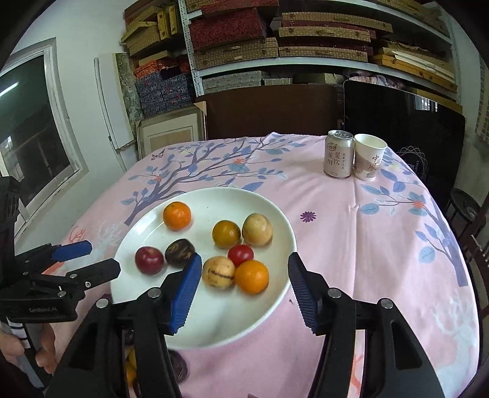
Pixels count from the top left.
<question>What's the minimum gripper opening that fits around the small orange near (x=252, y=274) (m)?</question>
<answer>Approximately 0.035 meters.</answer>
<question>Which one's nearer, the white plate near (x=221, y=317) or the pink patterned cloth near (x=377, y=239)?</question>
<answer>The white plate.</answer>
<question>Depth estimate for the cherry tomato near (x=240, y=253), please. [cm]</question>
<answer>Approximately 21.5 centimeters.</answer>
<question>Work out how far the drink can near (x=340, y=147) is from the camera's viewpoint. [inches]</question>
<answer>Approximately 12.6 inches.</answer>
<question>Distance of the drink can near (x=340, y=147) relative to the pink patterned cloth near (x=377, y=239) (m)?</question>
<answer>Approximately 0.191 meters.</answer>
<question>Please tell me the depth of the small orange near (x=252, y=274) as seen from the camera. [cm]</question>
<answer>Approximately 18.5 centimeters.</answer>
